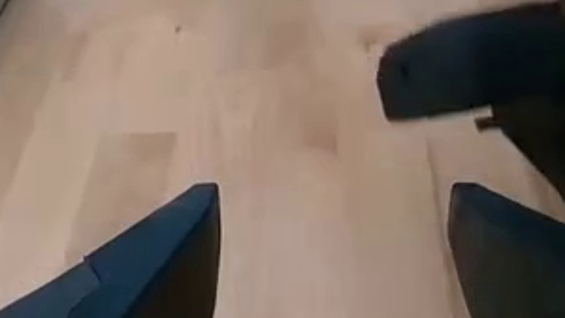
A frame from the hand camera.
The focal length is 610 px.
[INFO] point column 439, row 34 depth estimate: 168 millimetres.
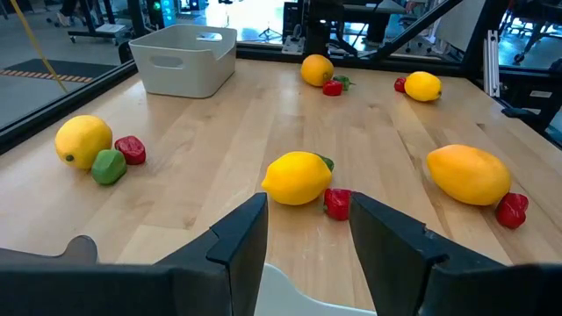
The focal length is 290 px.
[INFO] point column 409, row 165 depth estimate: 355 millimetres.
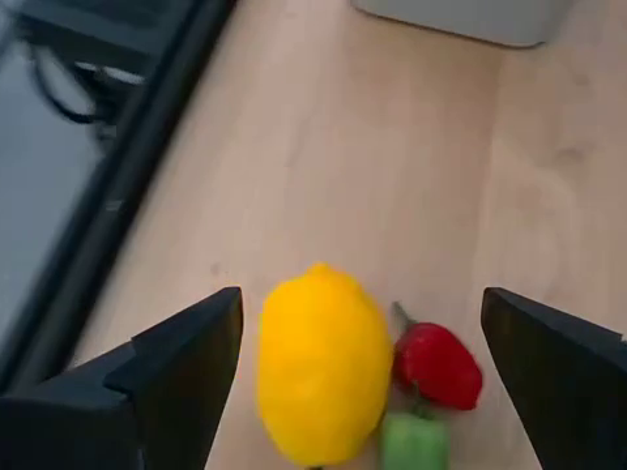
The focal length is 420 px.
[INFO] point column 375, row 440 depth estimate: 161 millimetres.
